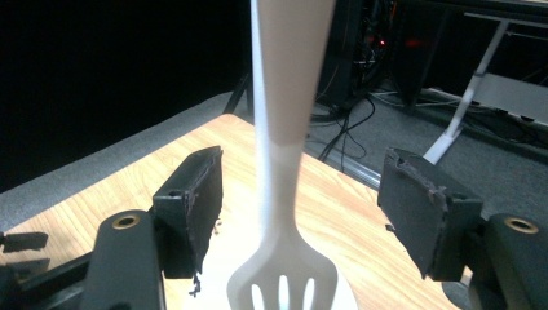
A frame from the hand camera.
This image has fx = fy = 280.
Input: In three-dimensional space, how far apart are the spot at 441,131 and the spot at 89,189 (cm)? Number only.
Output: 173.4
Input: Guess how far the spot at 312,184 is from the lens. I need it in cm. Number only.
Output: 50.4
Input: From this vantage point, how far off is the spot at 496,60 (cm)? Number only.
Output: 132.0
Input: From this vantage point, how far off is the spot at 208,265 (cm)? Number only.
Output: 38.9
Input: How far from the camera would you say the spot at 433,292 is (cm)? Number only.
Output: 35.5
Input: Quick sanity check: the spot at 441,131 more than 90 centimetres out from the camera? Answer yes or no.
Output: Yes
